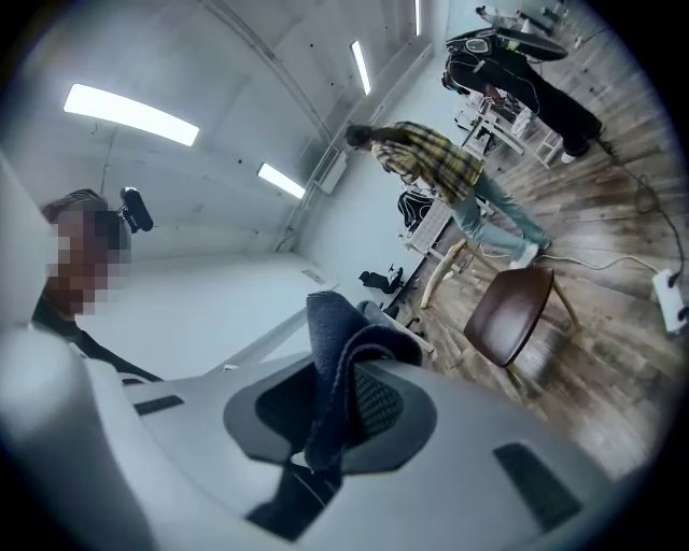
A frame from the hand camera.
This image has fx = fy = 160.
> Compute the depth of the spot at x=292, y=337 in camera coordinates. Tell me briefly.
About 6.5 ft from the camera.
> Compute the depth of the spot at x=455, y=269 in camera coordinates. Tell me briefly.
About 5.9 ft from the camera.
> Compute the depth of the spot at x=304, y=141 in camera coordinates. Tell me briefly.
About 8.7 ft from the camera.
> Compute the depth of the spot at x=362, y=242 in camera coordinates. Tell me briefly.
About 12.8 ft from the camera.
